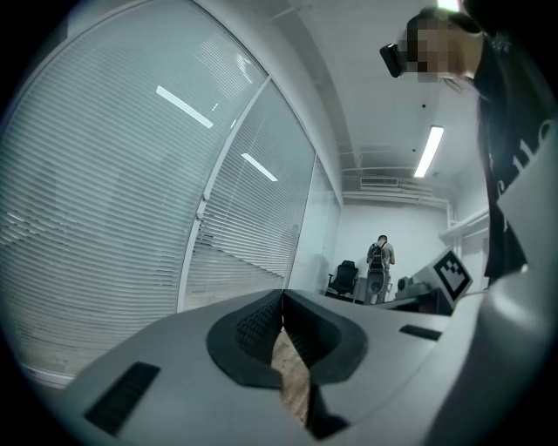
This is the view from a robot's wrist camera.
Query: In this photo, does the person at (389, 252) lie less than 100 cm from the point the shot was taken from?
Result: No
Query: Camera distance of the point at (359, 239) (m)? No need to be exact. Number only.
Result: 3.37
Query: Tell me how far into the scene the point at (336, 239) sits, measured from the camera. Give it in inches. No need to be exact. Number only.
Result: 135
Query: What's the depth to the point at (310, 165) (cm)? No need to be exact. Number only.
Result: 165
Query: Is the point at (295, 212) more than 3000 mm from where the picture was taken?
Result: No
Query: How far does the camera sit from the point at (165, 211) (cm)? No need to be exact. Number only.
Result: 48
